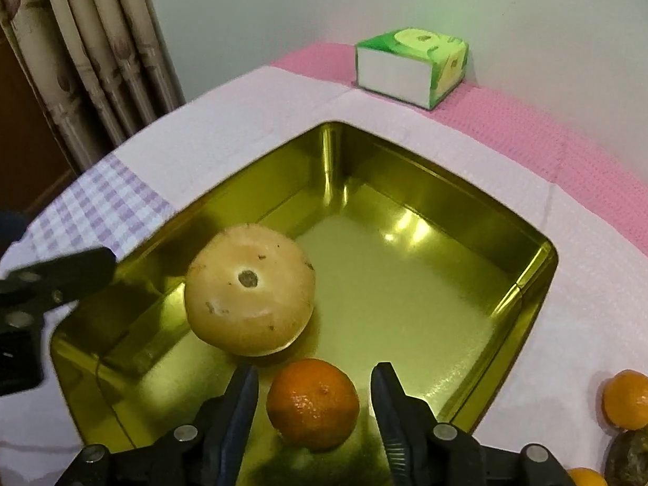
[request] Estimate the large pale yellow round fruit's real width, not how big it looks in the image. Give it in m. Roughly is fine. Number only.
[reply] 0.06
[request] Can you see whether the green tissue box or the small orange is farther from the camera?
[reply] green tissue box
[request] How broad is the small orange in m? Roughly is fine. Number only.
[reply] 0.04
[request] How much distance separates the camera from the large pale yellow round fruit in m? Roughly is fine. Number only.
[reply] 0.14
